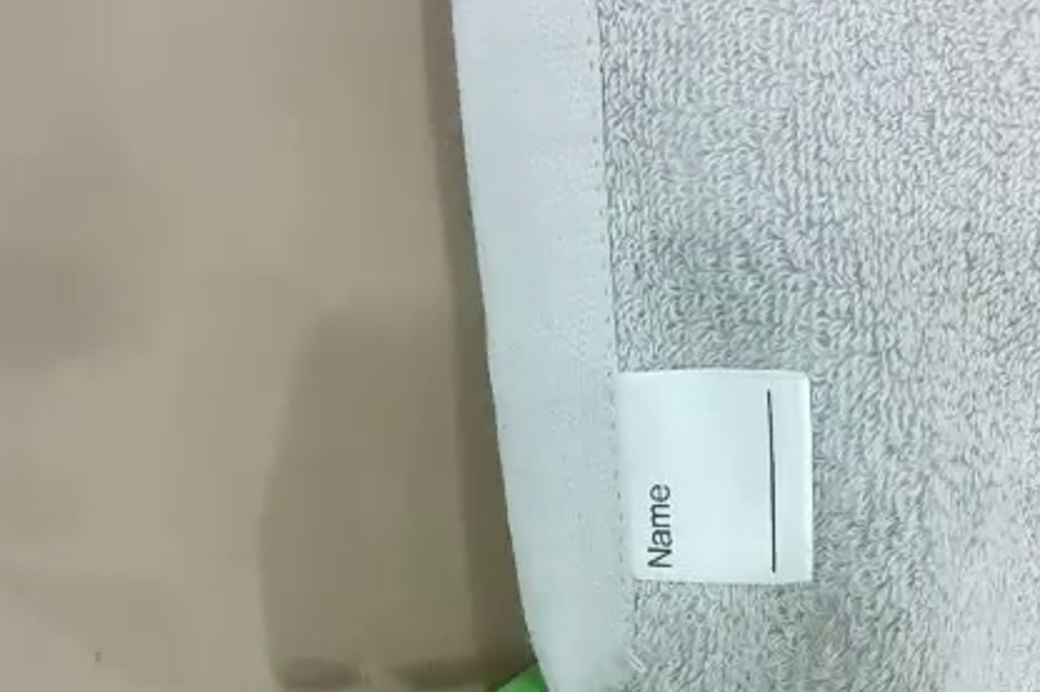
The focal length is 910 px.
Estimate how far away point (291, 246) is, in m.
0.12
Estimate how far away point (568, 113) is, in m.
0.12
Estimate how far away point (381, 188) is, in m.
0.12
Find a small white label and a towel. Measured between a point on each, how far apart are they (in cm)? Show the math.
Small white label: pixel (711, 440), depth ≈ 12.7 cm
Towel: pixel (946, 106), depth ≈ 11.2 cm
Offset across the image ≈ 5.6 cm
Depth offset = 12.7 - 11.2 = 1.5 cm
Total distance = √(offset across the image² + depth offset²) = √(5.6² + 1.5²) = 5.8 cm
